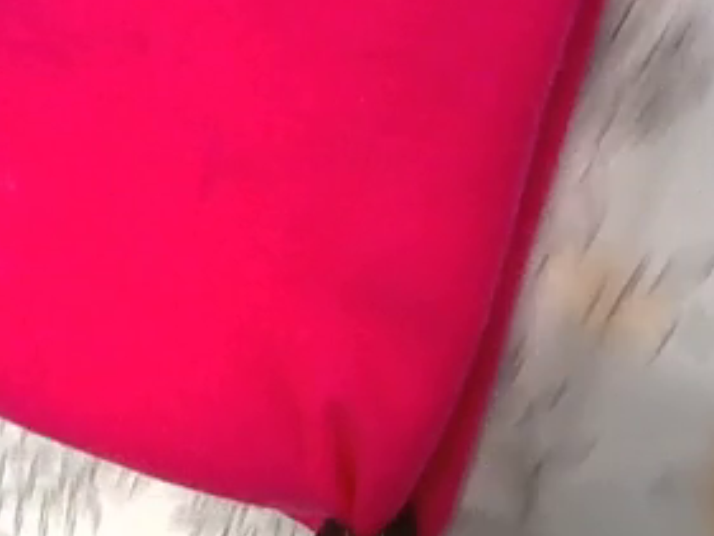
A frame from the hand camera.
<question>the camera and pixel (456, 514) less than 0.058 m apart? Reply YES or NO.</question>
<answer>NO</answer>
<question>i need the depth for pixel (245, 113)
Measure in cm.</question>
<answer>Estimated at 14.2 cm.</answer>
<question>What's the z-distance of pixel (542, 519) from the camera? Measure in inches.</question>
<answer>5.4 in or so.</answer>
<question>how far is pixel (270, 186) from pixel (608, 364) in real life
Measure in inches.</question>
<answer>Roughly 2.0 in in a straight line.</answer>
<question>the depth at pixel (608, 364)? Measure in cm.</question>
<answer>Its depth is about 12.9 cm.</answer>
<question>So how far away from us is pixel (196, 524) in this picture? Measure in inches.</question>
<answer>That's 6.6 in.</answer>
